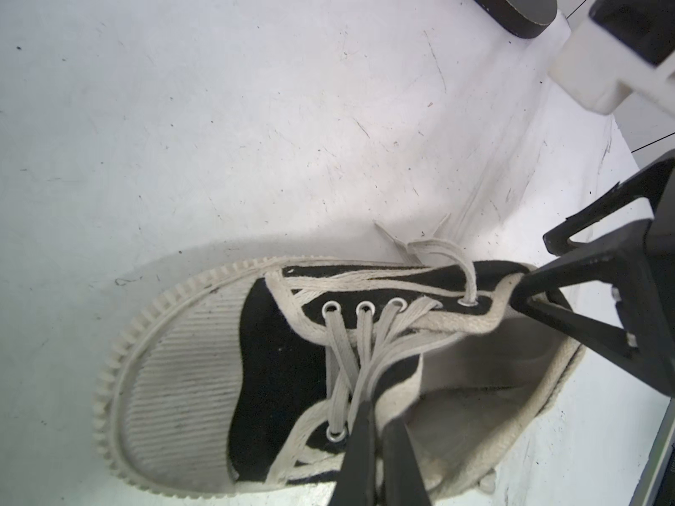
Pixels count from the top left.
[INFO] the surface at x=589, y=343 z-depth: 0.12 m
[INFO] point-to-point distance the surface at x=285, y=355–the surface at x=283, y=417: 0.02 m
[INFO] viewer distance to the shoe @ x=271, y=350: 0.12 m
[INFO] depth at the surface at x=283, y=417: 0.12 m
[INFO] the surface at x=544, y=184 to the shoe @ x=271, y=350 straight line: 0.29 m
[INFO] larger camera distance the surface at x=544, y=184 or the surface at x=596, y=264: The surface at x=544, y=184
